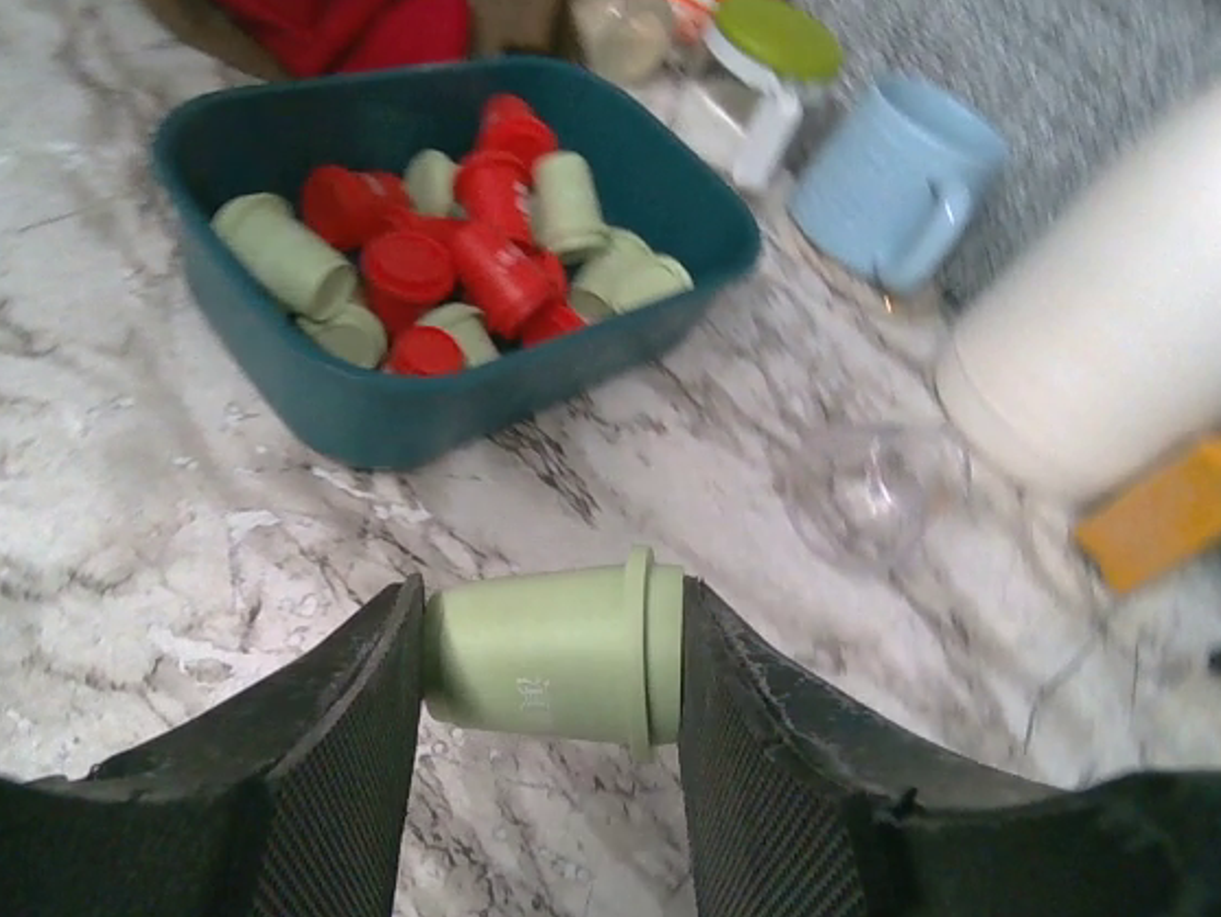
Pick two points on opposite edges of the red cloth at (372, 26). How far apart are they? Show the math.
True span ~ 12.0 cm
Edge pixels: (241, 26), (469, 26)
Span in pixels = 469 - 241 = 228 px
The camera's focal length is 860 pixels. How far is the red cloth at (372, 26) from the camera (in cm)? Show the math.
Distance from the camera = focal length * true span / span in pixels = 860 * 12.0 / 228 = 45.3 cm
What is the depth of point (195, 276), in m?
0.314
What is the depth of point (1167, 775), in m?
0.034
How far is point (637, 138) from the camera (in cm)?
41.6
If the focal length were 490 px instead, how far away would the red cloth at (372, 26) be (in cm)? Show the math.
Distance from the camera = focal length * true span / span in pixels = 490 * 12.0 / 228 = 25.8 cm
